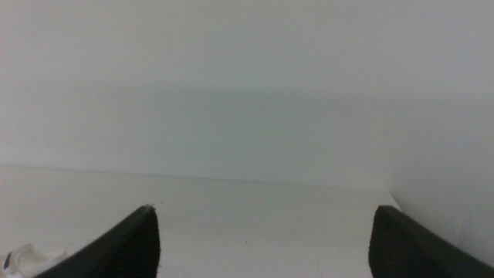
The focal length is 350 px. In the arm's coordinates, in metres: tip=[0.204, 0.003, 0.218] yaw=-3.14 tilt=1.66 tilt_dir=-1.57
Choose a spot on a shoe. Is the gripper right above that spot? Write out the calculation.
Shoe: pixel (21, 259)
Spot straight below the gripper: below the image
Error right in the image ≈ -0.277 m
Error up in the image ≈ 0.263 m
Image right, in the arm's axes = (cos(yaw), sin(yaw)) = (cos(-3.14), sin(-3.14)) = (-1.000, -0.002)
Image up, in the arm's axes = (-sin(yaw), cos(yaw)) = (0.002, -1.000)
Move = error right · image right + error up · image up = -0.277 · (-1.000, -0.002) + 0.263 · (0.002, -1.000) = (0.278, -0.262) m
Target = tip + move = (0.204, 0.003) + (0.278, -0.262) = (0.482, -0.259) m
Distance to move = √(0.278² + (-0.262)²) = 0.382 m
Lined up (within 0.02 m)? 0.382 ≥ 0.02, so no
